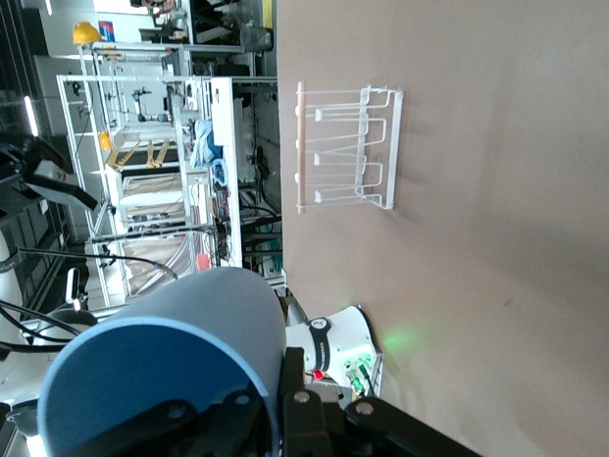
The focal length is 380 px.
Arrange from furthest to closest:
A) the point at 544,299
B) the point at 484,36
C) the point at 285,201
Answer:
the point at 285,201 > the point at 484,36 > the point at 544,299

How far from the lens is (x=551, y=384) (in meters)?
0.478

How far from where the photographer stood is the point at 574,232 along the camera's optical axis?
428 millimetres

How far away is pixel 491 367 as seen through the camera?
0.572 m

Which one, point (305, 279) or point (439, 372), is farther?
point (305, 279)

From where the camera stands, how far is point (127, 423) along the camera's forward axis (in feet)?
0.344

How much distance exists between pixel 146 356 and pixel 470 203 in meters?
0.525

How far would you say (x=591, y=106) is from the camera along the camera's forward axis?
0.395 metres

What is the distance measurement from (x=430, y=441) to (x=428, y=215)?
61.2 cm

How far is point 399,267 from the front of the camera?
30.64 inches

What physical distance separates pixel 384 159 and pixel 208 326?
0.700m

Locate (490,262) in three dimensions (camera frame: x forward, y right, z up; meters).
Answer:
(0.549, 0.271, -0.049)

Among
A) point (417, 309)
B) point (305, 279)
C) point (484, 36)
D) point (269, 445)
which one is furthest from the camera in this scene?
point (305, 279)

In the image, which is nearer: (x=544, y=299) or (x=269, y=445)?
(x=269, y=445)

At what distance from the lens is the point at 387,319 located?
849mm

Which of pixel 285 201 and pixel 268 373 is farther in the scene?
pixel 285 201

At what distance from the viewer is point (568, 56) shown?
411mm

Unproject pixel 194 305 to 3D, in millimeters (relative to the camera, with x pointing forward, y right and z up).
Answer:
(129, -37, -26)

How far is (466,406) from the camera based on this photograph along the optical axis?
0.636 metres

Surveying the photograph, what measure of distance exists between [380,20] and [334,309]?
0.772 metres

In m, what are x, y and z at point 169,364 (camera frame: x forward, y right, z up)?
(0.178, -0.064, -0.064)

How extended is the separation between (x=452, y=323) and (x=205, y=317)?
60.8 cm

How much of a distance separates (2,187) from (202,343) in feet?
1.126
